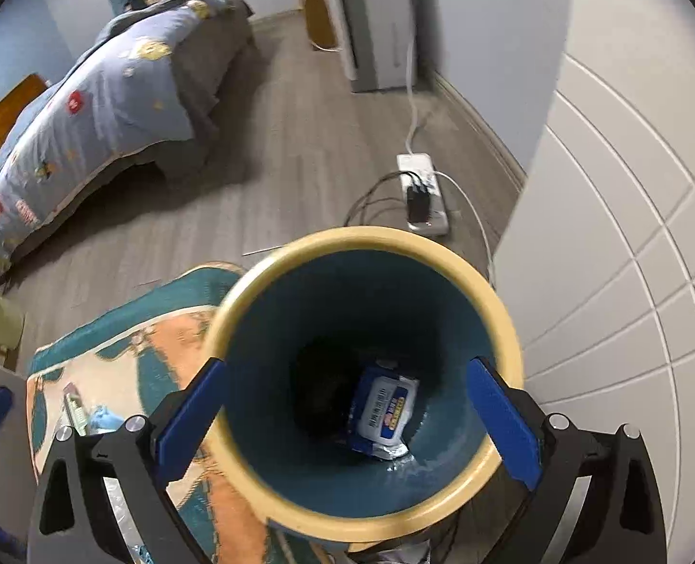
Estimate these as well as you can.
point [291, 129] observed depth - 32 in
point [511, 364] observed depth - 7 in
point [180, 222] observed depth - 28 in
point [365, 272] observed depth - 11 in
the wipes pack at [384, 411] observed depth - 15 in
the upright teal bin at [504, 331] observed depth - 8 in
